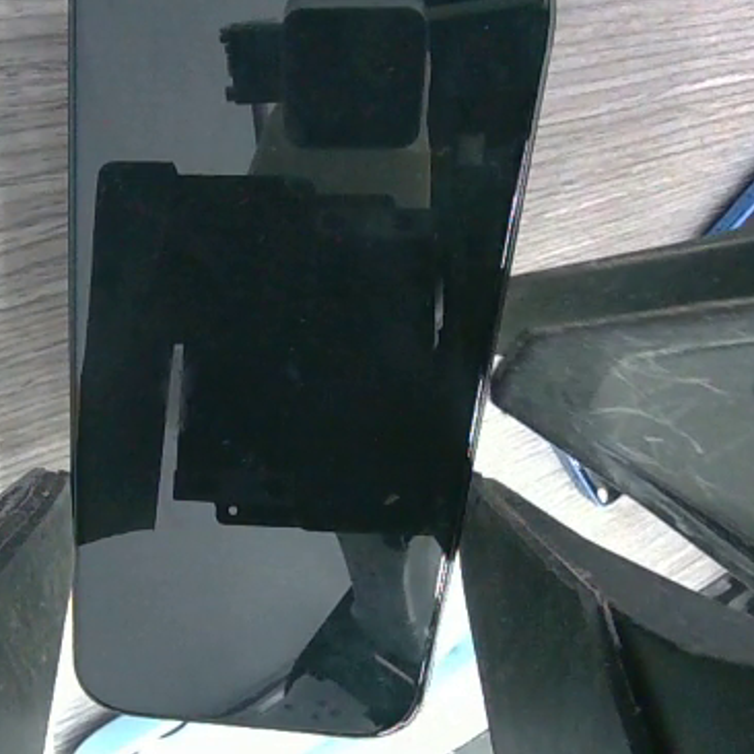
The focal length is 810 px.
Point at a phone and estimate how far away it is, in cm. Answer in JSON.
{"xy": [305, 93], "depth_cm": 12.1}
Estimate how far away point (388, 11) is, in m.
0.117
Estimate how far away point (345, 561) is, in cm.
14.9
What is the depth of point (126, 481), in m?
0.144
